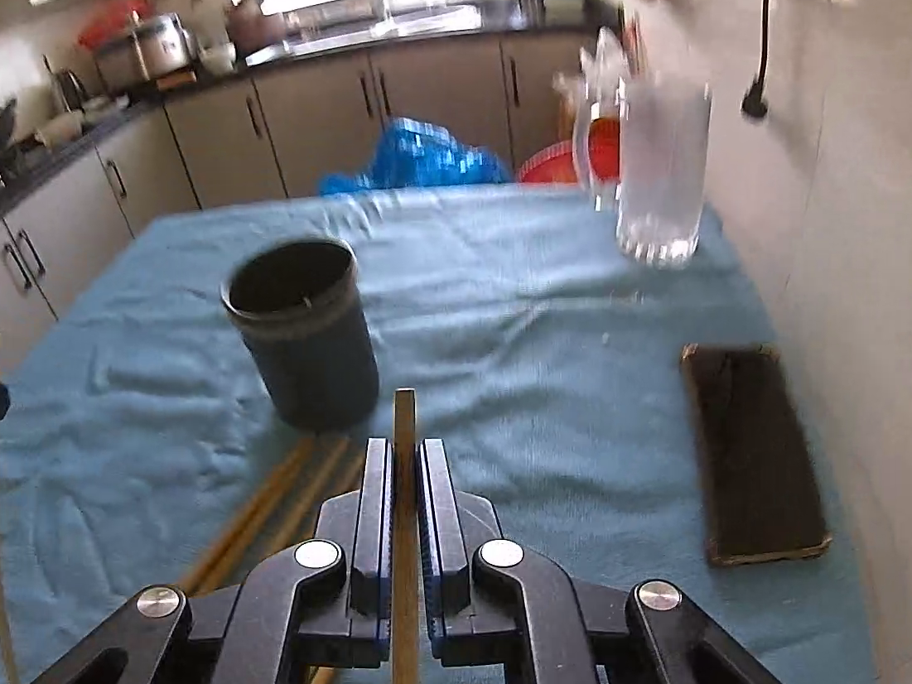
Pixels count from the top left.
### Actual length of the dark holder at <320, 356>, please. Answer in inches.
approximately 4.8in

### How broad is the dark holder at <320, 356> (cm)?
approximately 7.1cm

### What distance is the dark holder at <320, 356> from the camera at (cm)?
approximately 28.6cm

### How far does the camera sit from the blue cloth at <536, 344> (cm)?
approximately 35.4cm

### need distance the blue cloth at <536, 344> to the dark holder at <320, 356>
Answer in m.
approximately 0.158m

